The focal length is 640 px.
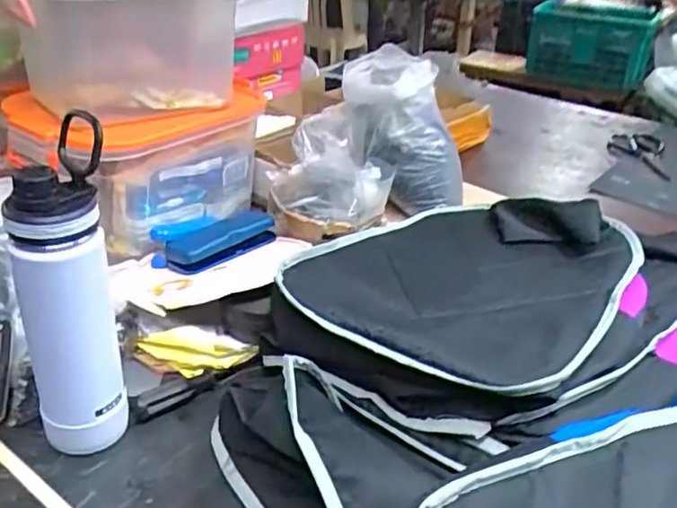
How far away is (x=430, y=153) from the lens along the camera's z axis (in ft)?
3.134

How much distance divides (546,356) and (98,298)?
0.372m

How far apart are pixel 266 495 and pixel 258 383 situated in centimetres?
11.4

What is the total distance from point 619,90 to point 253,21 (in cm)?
199.8

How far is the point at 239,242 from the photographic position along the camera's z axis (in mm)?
859

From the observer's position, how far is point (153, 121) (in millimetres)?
808

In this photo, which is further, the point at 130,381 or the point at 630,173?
the point at 630,173

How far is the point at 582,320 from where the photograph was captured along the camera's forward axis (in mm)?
589

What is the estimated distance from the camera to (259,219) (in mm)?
868

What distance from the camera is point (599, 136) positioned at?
4.373 feet

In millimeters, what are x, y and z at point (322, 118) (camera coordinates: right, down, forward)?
(-23, -198, 925)

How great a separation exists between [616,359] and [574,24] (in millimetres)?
2296

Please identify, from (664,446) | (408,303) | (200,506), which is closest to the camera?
(664,446)

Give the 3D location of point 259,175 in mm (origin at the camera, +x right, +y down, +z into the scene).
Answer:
(-126, -124, 1006)

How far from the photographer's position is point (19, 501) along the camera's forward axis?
0.539 m

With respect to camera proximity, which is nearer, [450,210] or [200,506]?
[200,506]

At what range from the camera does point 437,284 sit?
0.659m

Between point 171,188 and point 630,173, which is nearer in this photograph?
point 171,188

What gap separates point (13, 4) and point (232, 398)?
548mm

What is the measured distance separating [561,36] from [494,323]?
2.283 metres

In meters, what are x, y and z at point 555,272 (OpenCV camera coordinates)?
(0.239, 0.020, 0.700)

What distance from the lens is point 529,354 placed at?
541mm

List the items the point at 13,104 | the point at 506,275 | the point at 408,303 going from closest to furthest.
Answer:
the point at 408,303
the point at 506,275
the point at 13,104
